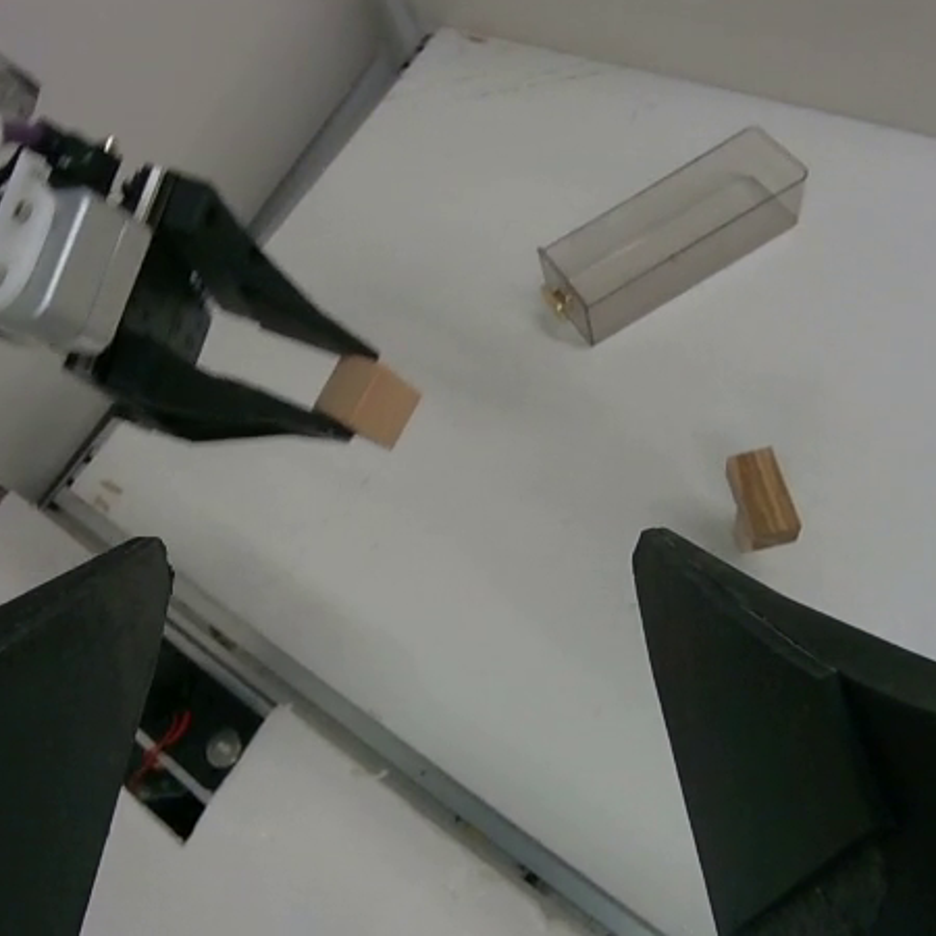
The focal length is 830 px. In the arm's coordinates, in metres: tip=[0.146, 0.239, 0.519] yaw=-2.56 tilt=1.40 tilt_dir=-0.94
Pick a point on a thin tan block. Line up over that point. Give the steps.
Thin tan block: pixel (367, 396)
Where the gripper would land: (621, 817)
Gap right in the image ≈ -0.064 m
Gap up in the image ≈ 0.138 m
Image right, in the arm's axes = (cos(yaw), sin(yaw)) = (cos(-2.56), sin(-2.56)) = (-0.836, -0.549)
Image up, in the arm's axes = (-sin(yaw), cos(yaw)) = (0.549, -0.836)
Move = gap right * image right + gap up * image up = -0.064 * (-0.836, -0.549) + 0.138 * (0.549, -0.836) = (0.129, -0.080) m
New position = tip + move = (0.146, 0.239) + (0.129, -0.080) = (0.275, 0.159) m
Distance to move = sqrt(0.129^2 + (-0.080)^2) = 0.152 m
Lined up before the move (within 0.02 m)? 0.152 >= 0.02, so no
